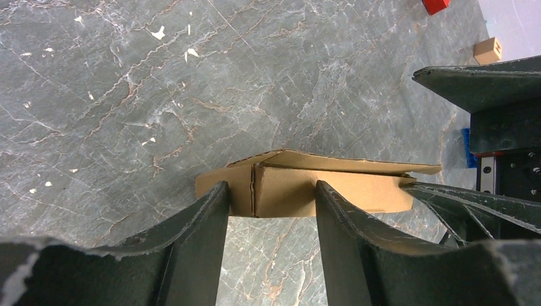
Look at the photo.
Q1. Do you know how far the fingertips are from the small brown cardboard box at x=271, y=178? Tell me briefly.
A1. Straight-line range from the fingertips to the small brown cardboard box at x=271, y=178: 1.8 centimeters.

